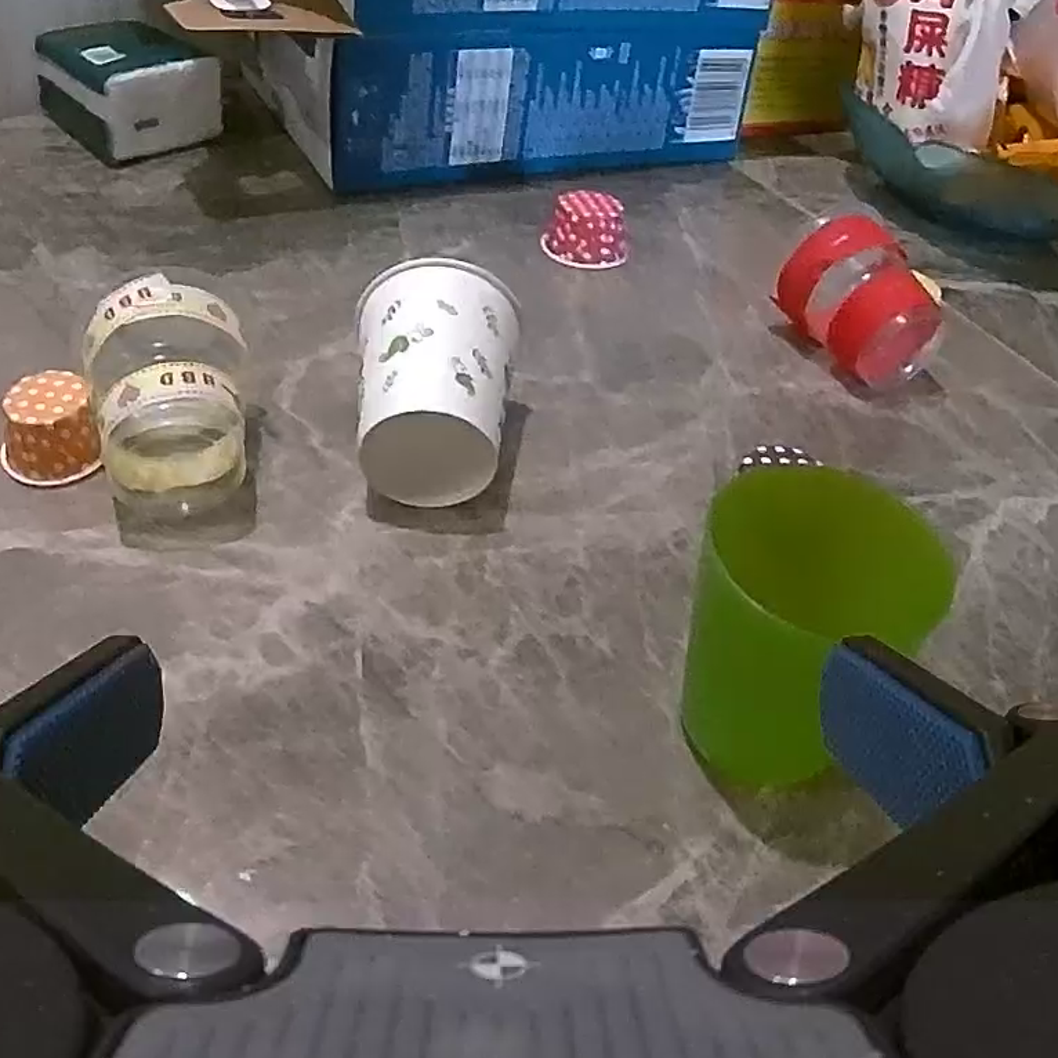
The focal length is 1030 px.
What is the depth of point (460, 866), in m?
0.27
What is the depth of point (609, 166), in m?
0.68
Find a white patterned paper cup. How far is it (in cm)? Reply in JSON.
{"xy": [431, 386], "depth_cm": 36.3}
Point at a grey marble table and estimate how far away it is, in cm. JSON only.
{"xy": [491, 676], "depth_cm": 32.6}
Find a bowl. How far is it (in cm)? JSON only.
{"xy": [988, 178], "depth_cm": 58.8}
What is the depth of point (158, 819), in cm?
26.8
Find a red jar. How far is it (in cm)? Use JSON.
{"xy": [857, 319], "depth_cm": 46.3}
